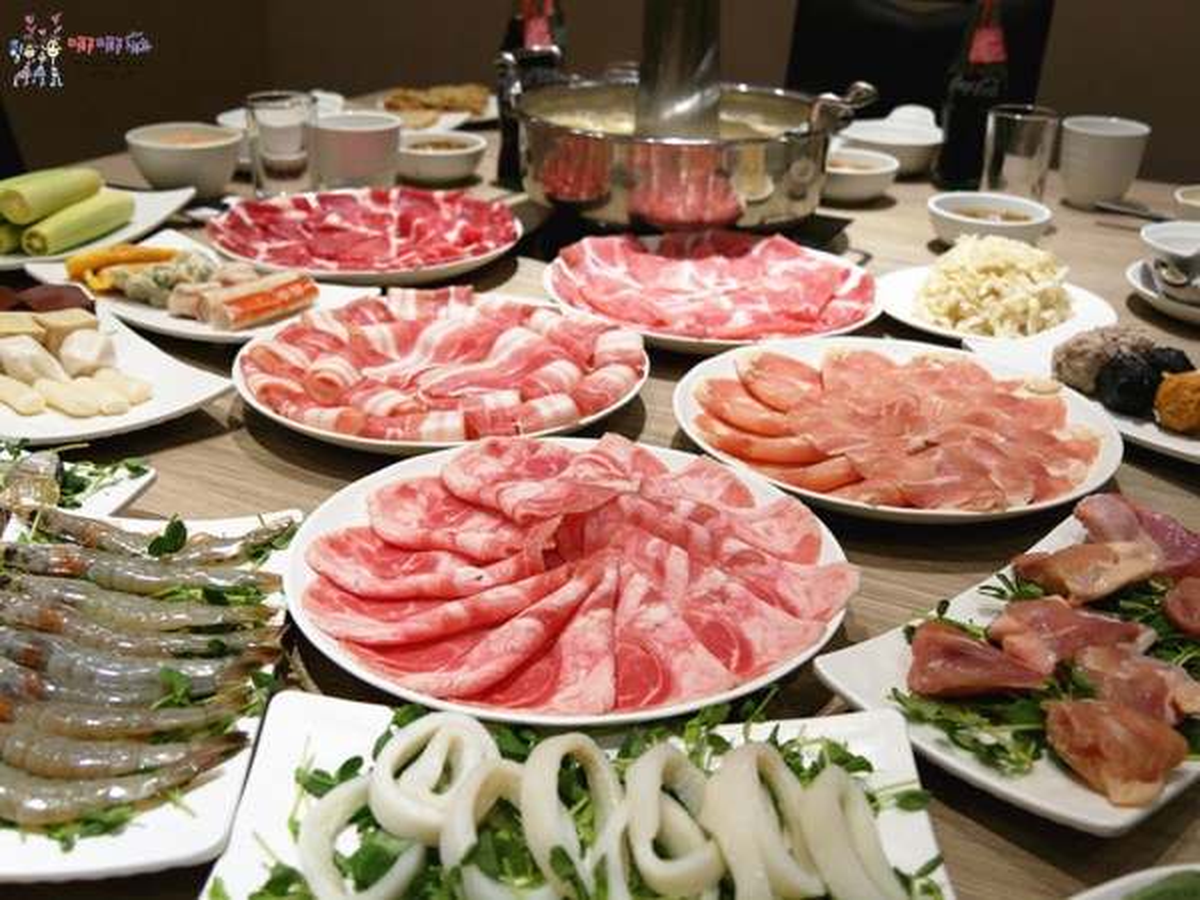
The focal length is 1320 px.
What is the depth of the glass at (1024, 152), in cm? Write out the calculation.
Edges: (1027, 104), (1010, 194)
Physical span ≈ 9.1 cm
Apparent span = √((1027 - 1010)² + (194 - 104)²) = 92 px
Distance = focal length · physical span / apparent span = 1320 · 9.1 / 92 = 130.6 cm
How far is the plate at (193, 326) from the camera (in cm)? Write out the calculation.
Edges: (26, 266), (379, 290)
Physical span ≈ 25.1 cm
Apparent span = √((379 - 26)² + (290 - 266)²) = 354 px
Distance = focal length · physical span / apparent span = 1320 · 25.1 / 354 = 93.6 cm
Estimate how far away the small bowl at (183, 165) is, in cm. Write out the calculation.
Edges: (124, 138), (237, 163)
Physical span ≈ 11.1 cm
Apparent span = √((237 - 124)² + (163 - 138)²) = 116 px
Distance = focal length · physical span / apparent span = 1320 · 11.1 / 116 = 126.3 cm
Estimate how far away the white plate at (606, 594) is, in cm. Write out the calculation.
Edges: (283, 580), (856, 580)
Physical span ≈ 26.1 cm
Apparent span = 856 - 283 = 573 px
Distance = focal length · physical span / apparent span = 1320 · 26.1 / 573 = 60.1 cm
